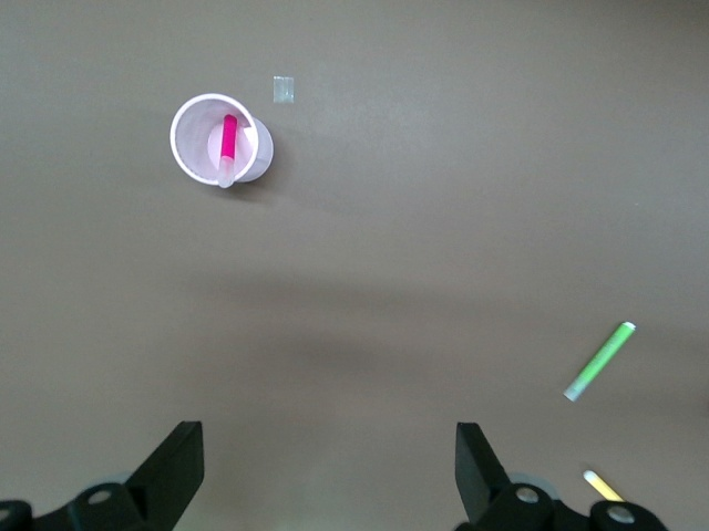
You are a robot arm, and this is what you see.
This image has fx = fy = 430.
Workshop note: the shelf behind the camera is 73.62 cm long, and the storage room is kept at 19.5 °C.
**Question:** Depth of point x=352, y=145 from the viewer? (in millimetres) Return JSON.
**Answer:** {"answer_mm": 534}

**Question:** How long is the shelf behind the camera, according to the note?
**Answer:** The note says the shelf is 73.62 cm long.

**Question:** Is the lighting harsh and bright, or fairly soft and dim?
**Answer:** The lighting is fairly soft and dim, with gentle shadows on the surface.

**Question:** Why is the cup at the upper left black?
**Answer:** The cup at the upper left is actually white, not black.

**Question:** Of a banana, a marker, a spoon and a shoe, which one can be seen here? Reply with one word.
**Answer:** Marker

**Question:** How much greater is the camera distance to point x=297, y=457 than to point x=258, y=61? (in millimetres) Return JSON.
**Answer:** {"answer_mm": 103}

**Question:** distance camera point x=120, y=209
(in millimetres) Return JSON.
**Answer:** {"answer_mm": 550}

**Question:** what depth is the cup located at x=195, y=149 at
(in millimetres) Return JSON.
**Answer:** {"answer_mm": 502}

